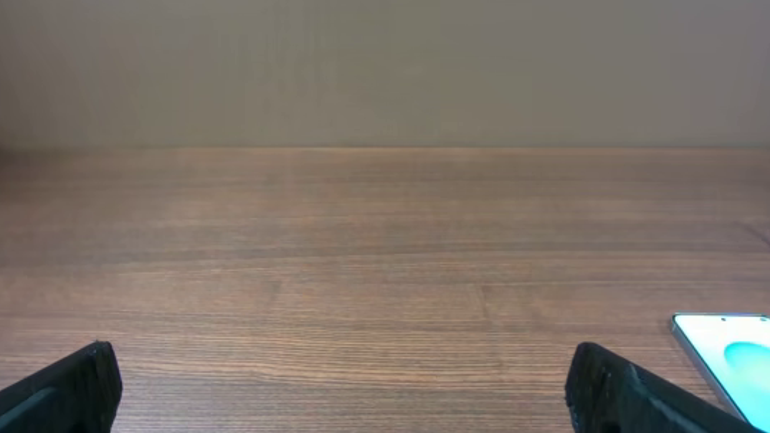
the depth at the phone at (747, 356) (cm)? A rough figure will do.
About 30 cm
